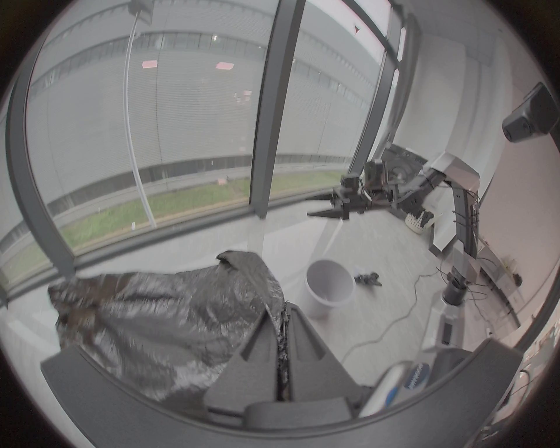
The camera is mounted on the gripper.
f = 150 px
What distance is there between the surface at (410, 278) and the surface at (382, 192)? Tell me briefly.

Taking depth into account, the surface at (410, 278) and the surface at (382, 192) are 115.6 centimeters apart.

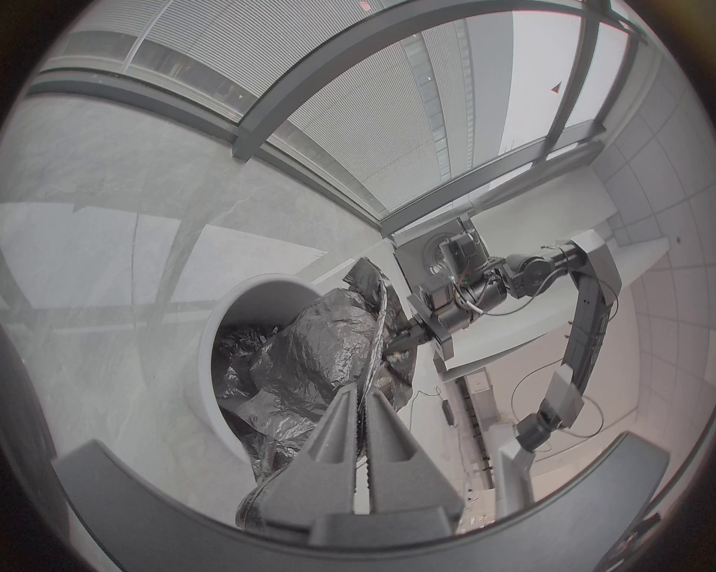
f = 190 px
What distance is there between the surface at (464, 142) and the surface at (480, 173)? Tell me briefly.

Taking depth into account, the surface at (464, 142) and the surface at (480, 173) are 48.2 centimeters apart.

